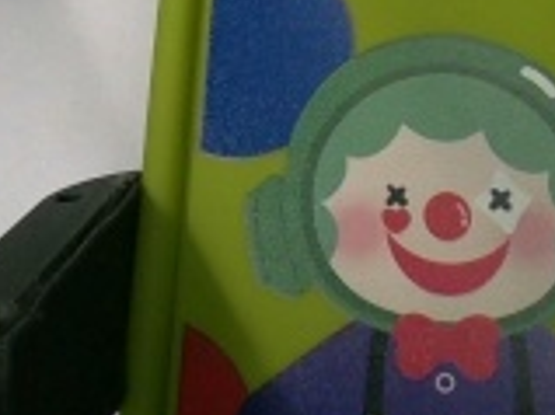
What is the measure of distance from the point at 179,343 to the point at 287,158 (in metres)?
0.023

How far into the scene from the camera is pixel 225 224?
0.277 feet

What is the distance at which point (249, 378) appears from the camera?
8.1cm

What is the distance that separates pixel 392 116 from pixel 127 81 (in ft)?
0.224

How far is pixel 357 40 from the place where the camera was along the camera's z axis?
3.40 inches

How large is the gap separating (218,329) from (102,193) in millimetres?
19

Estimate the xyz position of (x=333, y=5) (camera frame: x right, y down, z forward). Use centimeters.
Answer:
(0.7, -2.4, 8.7)

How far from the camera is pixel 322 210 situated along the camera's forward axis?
0.273 ft

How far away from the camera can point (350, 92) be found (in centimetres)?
8.5

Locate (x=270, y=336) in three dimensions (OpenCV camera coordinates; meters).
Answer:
(0.000, 0.014, 0.082)

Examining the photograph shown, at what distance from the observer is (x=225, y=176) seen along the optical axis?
0.280 feet

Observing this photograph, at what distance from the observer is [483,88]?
8.3cm

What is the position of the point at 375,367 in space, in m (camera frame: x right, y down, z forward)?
(0.010, 0.017, 0.079)

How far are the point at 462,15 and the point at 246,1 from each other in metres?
0.025

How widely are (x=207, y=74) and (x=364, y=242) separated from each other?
0.026 meters

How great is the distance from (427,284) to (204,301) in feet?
0.079

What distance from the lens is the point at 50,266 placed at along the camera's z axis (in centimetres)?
7.0

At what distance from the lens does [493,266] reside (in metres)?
0.080
